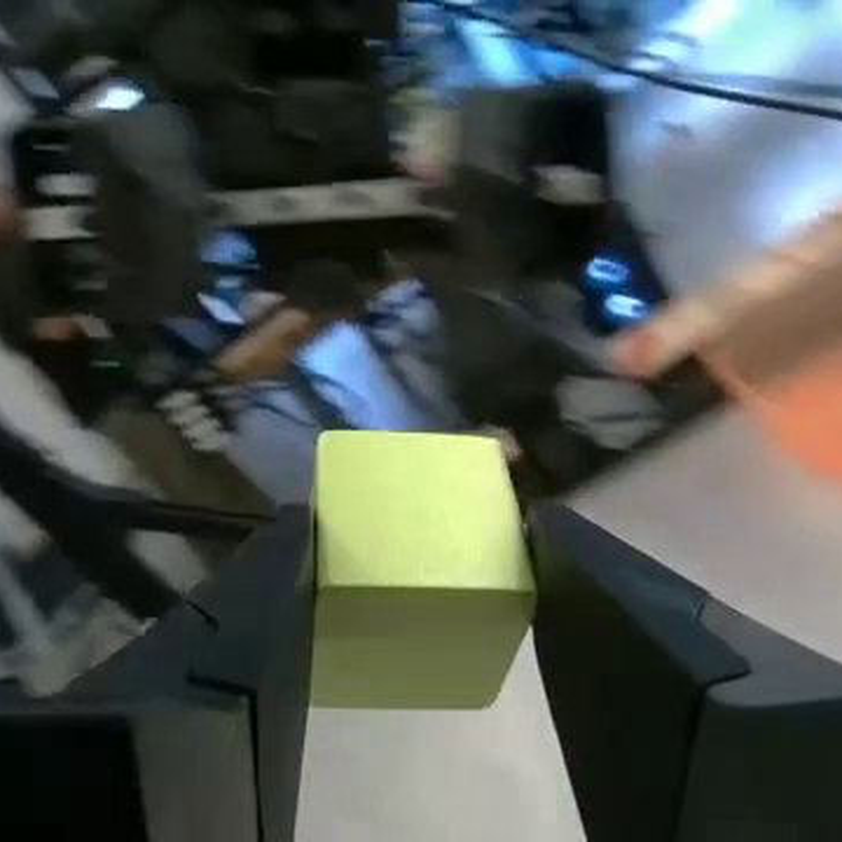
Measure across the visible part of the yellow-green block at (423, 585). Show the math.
Actual size: about 4.1 cm
Endpoints: (423, 433), (423, 707)
Size in the image = 707 - 433 = 274 px
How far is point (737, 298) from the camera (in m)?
0.69
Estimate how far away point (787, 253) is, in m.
0.70
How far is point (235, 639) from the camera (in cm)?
6.9
